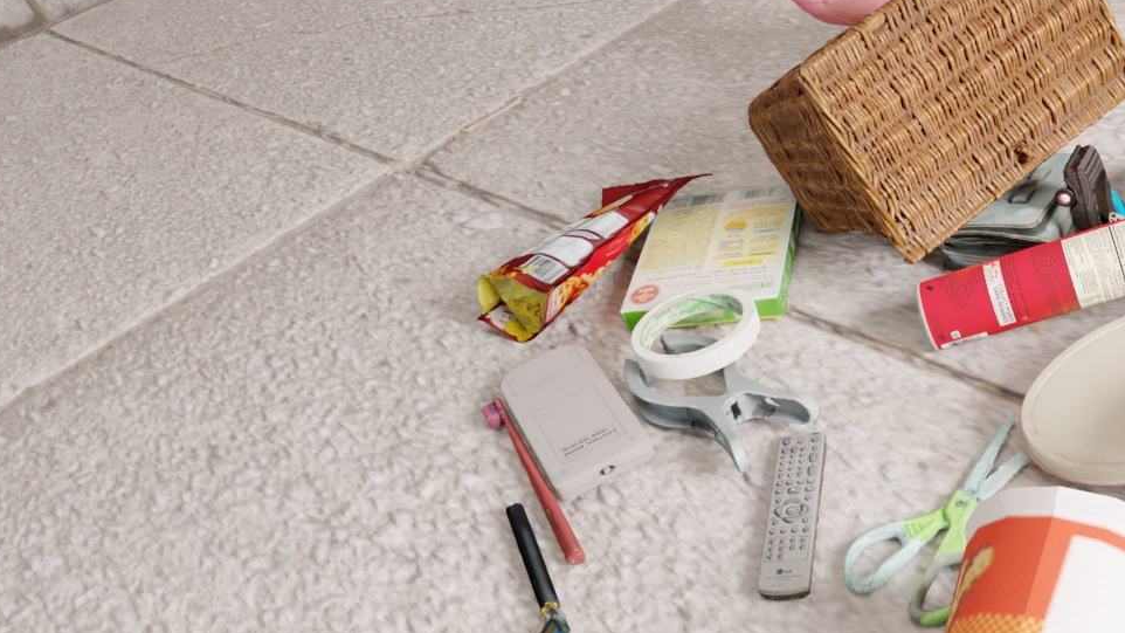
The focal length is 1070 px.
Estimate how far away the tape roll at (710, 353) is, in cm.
78.4
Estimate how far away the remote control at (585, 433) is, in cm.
78.8
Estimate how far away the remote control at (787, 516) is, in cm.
67.2
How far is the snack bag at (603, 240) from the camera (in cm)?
91.8
